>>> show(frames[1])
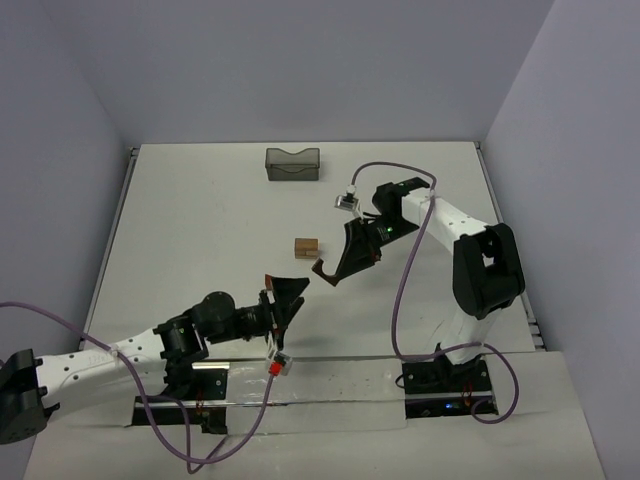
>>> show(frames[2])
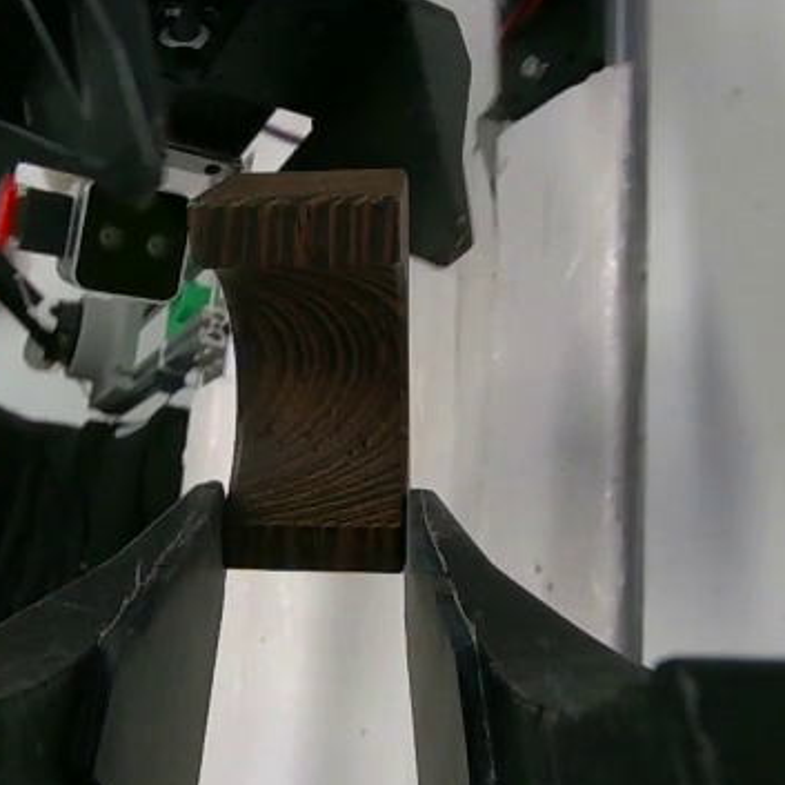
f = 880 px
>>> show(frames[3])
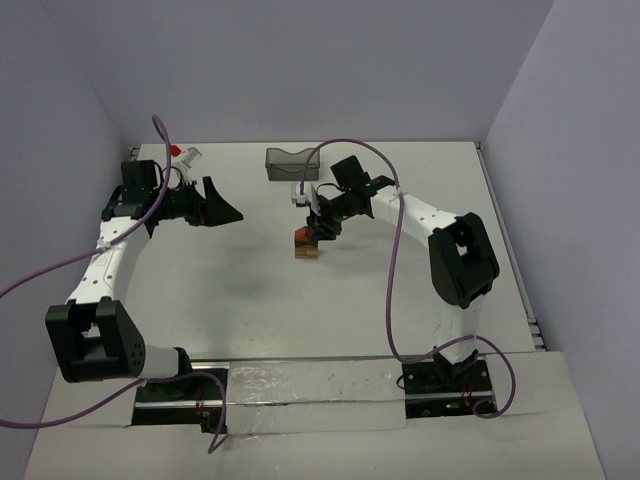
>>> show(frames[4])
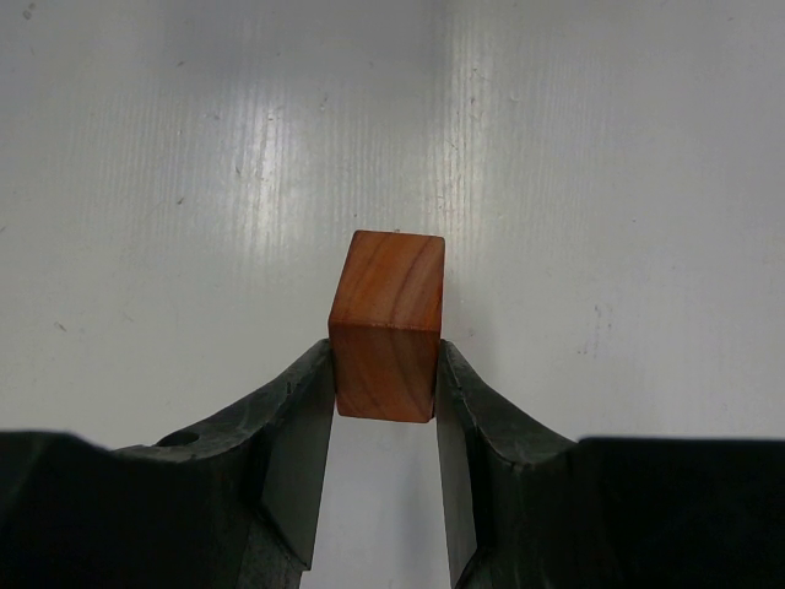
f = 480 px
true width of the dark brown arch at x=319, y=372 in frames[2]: 3 cm.
